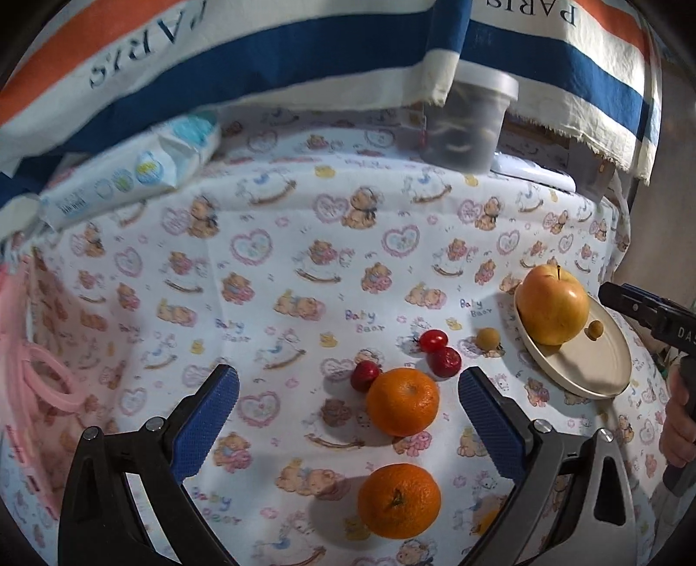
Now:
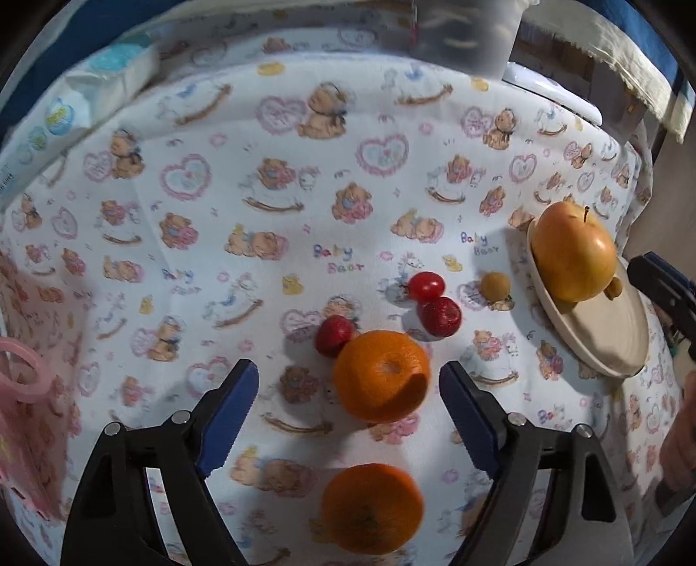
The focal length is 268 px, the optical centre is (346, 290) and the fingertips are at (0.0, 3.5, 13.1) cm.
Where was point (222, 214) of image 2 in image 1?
[276, 280]
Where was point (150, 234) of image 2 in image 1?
[212, 287]
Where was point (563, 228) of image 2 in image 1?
[540, 286]
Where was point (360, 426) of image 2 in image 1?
[386, 441]
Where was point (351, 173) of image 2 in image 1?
[377, 255]
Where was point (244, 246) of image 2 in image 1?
[290, 307]
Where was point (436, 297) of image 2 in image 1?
[441, 347]
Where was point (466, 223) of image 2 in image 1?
[464, 291]
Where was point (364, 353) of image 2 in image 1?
[390, 380]
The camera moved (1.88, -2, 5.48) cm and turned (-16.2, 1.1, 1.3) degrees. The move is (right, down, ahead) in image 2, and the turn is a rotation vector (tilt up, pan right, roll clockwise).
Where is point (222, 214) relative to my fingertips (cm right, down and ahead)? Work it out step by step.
Same point in image 1: (276, 280)
Lens distortion: too large to triangulate
Depth by eye ≈ 16.8 cm
Right of the camera ≈ -8.7 cm
Down from the camera ≈ -5.3 cm
From the fingertips = (right, down, depth) − fingertips = (-8.7, -5.3, 16.8) − (0.0, 3.5, 13.1) = (-8.7, -8.8, 3.7) cm
Is that point where the fingertips would close? no
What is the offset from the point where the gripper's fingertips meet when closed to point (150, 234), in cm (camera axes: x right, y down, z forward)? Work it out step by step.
Same point in image 1: (212, 287)
Lens distortion: too large to triangulate
Depth by eye ≈ 15.9 cm
Right of the camera ≈ -14.8 cm
Down from the camera ≈ -4.2 cm
From the fingertips = (right, down, depth) − fingertips = (-14.8, -4.2, 15.9) − (0.0, 3.5, 13.1) = (-14.8, -7.7, 2.8) cm
Is that point where the fingertips would close? no
